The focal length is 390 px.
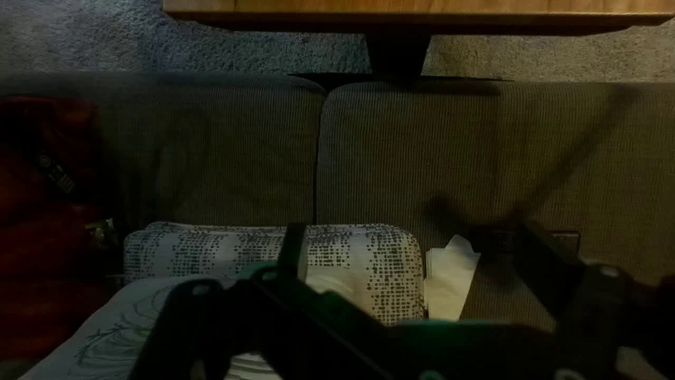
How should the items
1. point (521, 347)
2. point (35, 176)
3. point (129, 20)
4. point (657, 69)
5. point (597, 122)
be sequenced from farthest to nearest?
1. point (129, 20)
2. point (657, 69)
3. point (35, 176)
4. point (597, 122)
5. point (521, 347)

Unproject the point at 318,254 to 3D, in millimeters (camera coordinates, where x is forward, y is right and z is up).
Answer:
(668, -38, -107)

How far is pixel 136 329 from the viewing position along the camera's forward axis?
1.563ft

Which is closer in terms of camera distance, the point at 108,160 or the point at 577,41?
the point at 108,160

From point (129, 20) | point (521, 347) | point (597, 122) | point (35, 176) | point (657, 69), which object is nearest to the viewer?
point (521, 347)

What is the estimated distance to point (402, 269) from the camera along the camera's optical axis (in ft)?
2.17

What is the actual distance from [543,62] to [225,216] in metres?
0.98

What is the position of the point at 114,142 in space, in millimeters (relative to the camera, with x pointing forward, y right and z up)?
(847, -494, 110)

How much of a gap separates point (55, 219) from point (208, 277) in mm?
416

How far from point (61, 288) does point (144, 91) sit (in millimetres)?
447

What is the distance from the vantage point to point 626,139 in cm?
70.7

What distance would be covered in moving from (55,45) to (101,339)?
1.31m

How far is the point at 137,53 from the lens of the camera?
1.29 metres

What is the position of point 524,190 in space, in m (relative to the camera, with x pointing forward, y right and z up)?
(0.740, 0.353, 0.004)

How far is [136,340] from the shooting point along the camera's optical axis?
45.8 centimetres

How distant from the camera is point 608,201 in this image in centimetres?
72.3

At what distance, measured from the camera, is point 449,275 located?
0.75m

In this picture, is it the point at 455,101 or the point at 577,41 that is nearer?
the point at 455,101

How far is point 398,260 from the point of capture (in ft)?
2.17

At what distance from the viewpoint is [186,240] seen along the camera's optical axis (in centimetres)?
71.9

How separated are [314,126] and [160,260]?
384mm

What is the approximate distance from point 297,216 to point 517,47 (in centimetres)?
82.6

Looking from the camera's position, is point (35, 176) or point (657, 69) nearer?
point (35, 176)
